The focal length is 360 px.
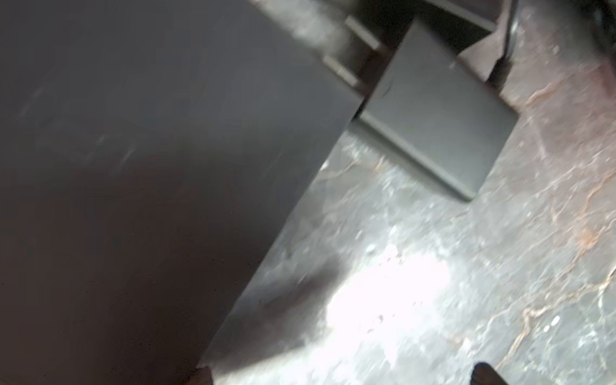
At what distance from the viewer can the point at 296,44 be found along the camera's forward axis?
97mm

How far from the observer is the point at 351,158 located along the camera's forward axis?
13.1cm

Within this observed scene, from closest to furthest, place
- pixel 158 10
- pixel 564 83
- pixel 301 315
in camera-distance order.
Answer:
pixel 158 10, pixel 301 315, pixel 564 83

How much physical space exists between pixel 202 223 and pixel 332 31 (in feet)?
0.25

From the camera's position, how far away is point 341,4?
4.61 inches

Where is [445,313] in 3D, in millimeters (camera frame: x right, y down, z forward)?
(58, 47, 148)

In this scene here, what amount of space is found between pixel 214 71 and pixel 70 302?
6.1cm

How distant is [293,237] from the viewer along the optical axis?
0.421ft

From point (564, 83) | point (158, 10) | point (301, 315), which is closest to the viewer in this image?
point (158, 10)

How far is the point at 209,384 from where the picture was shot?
0.318 feet

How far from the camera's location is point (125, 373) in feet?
0.31

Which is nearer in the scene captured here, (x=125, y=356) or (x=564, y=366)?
(x=125, y=356)

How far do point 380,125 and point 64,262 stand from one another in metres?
0.09

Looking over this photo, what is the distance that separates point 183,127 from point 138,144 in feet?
0.04

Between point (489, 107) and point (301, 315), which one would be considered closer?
point (489, 107)

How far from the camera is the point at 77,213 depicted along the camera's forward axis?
0.292ft

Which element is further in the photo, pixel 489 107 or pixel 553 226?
pixel 553 226

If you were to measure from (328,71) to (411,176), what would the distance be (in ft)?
0.17

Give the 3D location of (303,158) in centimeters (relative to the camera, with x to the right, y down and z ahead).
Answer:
(-0.1, -0.9, 10.1)

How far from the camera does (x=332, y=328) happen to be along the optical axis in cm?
13.6

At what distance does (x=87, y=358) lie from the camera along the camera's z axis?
9.3 centimetres

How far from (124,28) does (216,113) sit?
2.7 cm

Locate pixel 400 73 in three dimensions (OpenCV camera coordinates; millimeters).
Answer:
(27, -33, 104)
